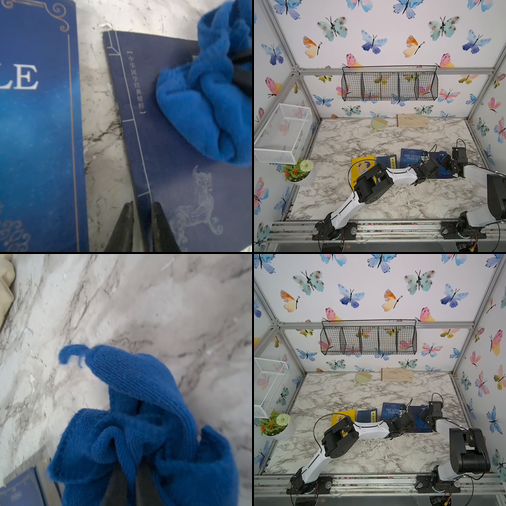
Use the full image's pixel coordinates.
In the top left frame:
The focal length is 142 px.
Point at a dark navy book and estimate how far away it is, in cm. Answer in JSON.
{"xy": [186, 152], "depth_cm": 11.9}
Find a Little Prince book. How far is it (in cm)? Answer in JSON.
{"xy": [12, 109], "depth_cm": 7.7}
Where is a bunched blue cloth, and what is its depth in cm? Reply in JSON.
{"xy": [214, 109], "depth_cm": 10.0}
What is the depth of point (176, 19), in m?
0.165
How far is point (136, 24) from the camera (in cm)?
13.9
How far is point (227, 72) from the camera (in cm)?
10.0
